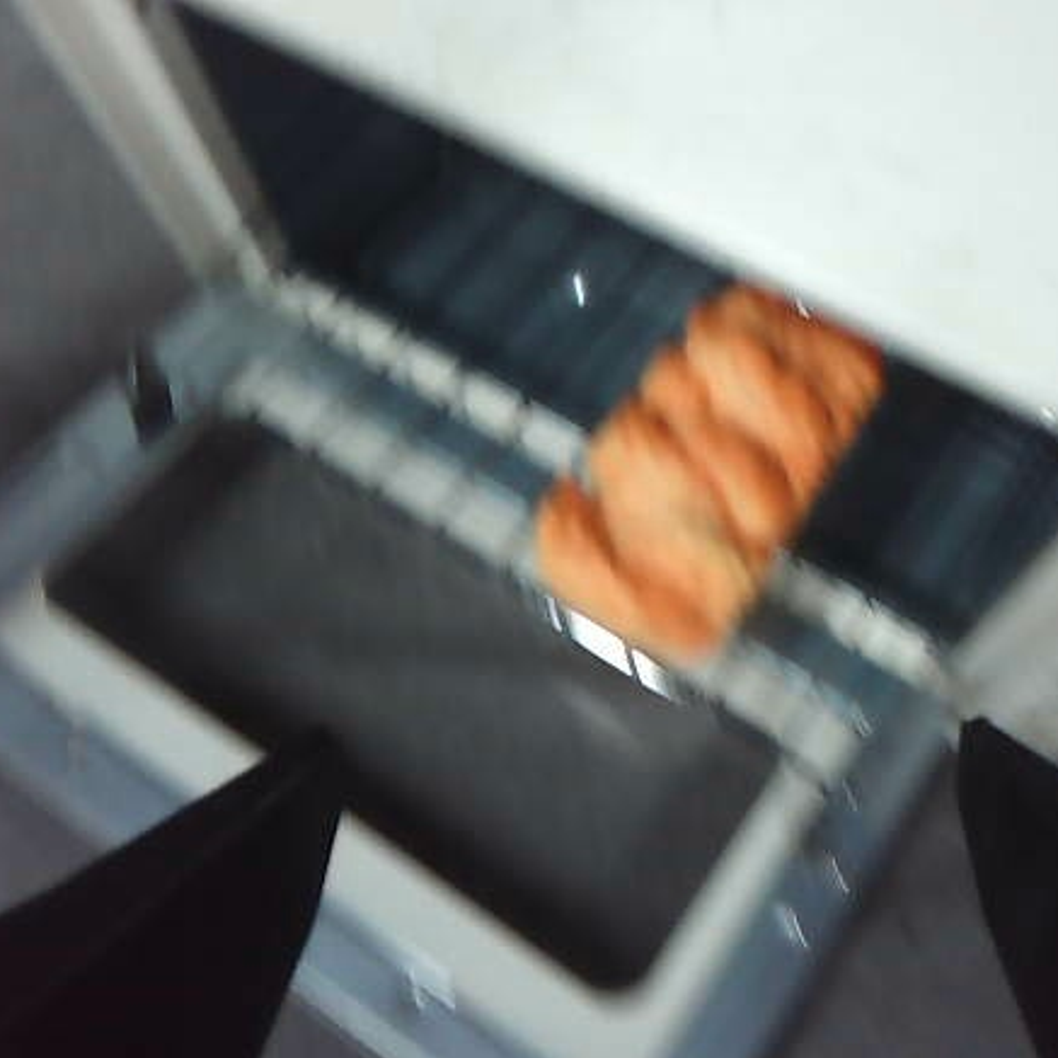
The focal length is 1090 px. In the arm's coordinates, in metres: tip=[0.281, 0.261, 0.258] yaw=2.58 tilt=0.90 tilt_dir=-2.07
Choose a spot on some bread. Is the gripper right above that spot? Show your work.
Bread: pixel (705, 473)
Going straight down, the gripper lands at: (692, 982)
Error right in the picture ≈ 0.005 m
Error up in the picture ≈ 0.100 m
Picture right, in the arm's axes = (cos(yaw), sin(yaw)) = (cos(2.58), sin(2.58)) = (-0.846, 0.533)
Picture up, in the arm's axes = (-sin(yaw), cos(yaw)) = (-0.533, -0.846)
Move = error right × picture right + error up × picture up = 0.005 × (-0.846, 0.533) + 0.100 × (-0.533, -0.846) = (-0.058, -0.082) m
New position = tip + move = (0.281, 0.261) + (-0.058, -0.082) = (0.223, 0.179) m
Distance to move = √((-0.058)² + (-0.082)²) = 0.100 m
Lined up (within 0.02 m)? 0.100 ≥ 0.02, so no
